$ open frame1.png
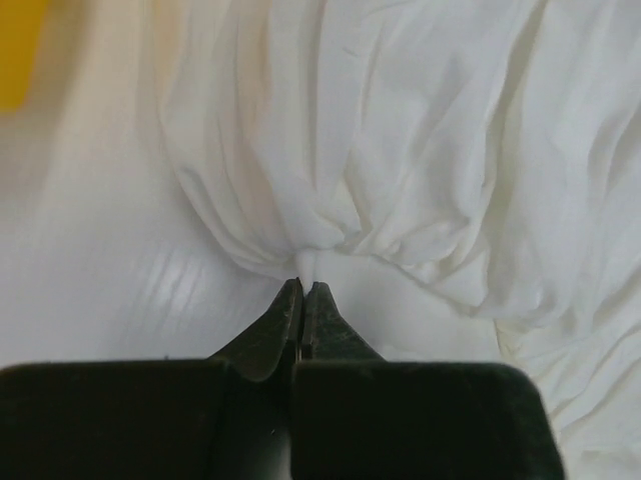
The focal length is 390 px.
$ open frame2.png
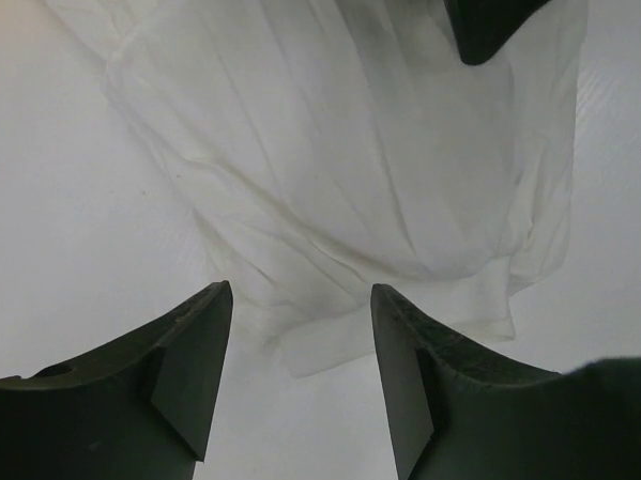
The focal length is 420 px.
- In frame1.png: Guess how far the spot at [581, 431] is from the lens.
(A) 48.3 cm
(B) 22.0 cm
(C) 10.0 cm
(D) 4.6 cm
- B
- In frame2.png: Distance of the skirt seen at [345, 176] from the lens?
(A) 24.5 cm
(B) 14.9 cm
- A
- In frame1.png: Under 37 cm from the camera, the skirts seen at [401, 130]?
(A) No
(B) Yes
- B
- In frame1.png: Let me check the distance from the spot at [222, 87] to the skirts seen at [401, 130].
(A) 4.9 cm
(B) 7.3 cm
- B
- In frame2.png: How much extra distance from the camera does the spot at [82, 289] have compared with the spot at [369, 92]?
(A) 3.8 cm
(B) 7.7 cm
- A
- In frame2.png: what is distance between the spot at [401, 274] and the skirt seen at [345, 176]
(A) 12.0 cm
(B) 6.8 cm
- B
